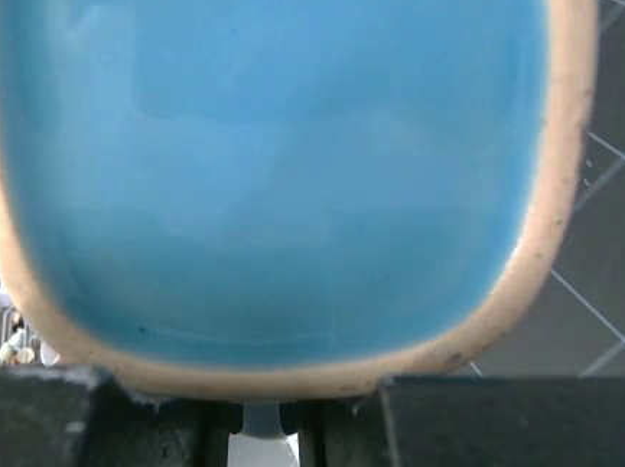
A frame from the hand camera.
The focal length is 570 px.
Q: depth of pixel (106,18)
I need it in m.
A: 0.065 metres
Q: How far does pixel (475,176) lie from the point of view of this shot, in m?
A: 0.073 metres
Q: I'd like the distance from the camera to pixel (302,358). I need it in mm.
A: 74 millimetres
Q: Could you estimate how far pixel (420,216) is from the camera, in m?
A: 0.073 metres
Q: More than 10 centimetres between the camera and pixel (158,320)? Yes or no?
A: no
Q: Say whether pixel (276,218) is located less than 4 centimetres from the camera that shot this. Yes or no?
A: no
